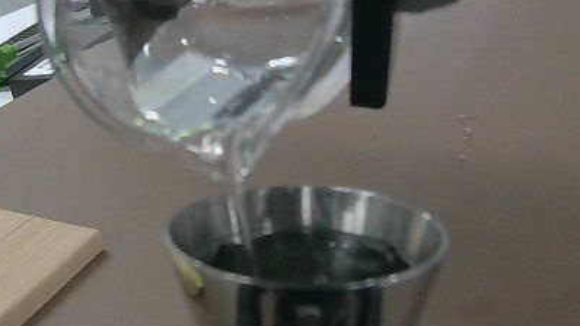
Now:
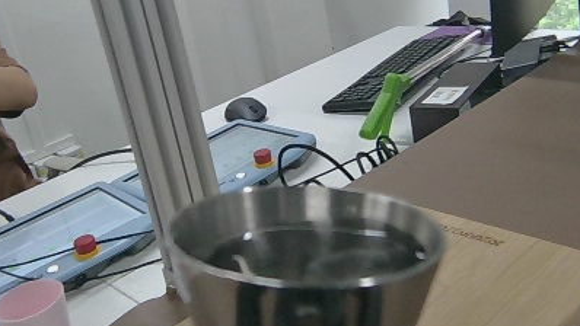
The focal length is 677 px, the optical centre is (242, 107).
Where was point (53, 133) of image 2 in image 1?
out of view
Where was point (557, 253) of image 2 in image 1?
[42, 231]
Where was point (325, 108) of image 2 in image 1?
out of view
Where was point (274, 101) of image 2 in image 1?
out of view
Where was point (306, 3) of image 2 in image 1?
out of view
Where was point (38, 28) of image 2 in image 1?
out of view
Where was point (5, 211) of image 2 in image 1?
out of view
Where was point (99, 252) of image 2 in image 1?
out of view
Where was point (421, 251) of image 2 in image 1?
on the gripper
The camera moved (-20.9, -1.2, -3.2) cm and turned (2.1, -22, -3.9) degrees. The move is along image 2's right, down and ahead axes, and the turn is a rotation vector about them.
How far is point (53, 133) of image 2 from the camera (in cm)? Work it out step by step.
In image 1: out of view, so can't triangulate
Depth by eye ~ 256.2 cm
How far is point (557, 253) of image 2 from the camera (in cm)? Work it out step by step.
In image 1: (42, 231)
Lens distortion: small
With the camera's turn undone = (42, 231) rotated by (-2.1, 22, 3.9) degrees = (299, 247)
Disparity in x = 299 - 557 = -258 px
Pixels from centre = 299 - 242 = 57 px
Depth = (focal length * move right - pixels from centre * move ahead) / disparity = (677 * (-20.9) - 57 * (-3.2)) / (-258) = (-14149.3 - (-182.4)) / (-258) = -13966.9 / (-258) = 54.1 cm
